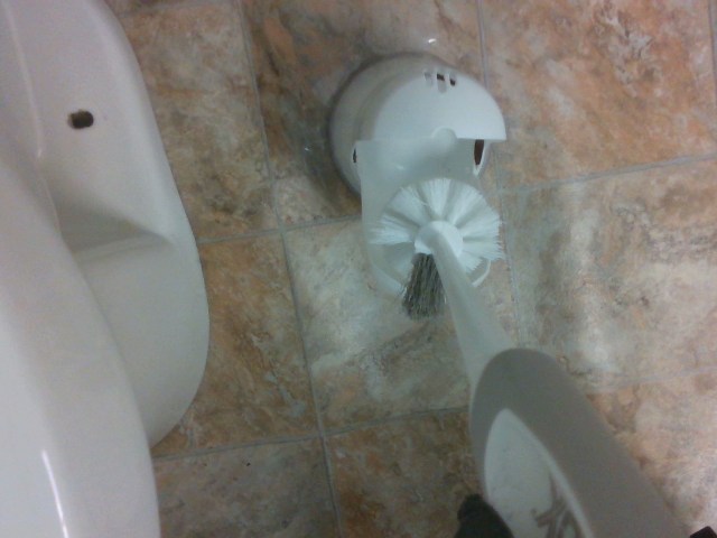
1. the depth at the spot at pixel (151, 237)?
About 22.4 inches
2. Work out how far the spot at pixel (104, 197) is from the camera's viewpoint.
About 22.4 inches
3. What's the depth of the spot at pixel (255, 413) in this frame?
About 25.0 inches
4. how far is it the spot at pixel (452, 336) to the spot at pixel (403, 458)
About 5.0 inches
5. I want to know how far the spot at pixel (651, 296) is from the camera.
About 24.6 inches
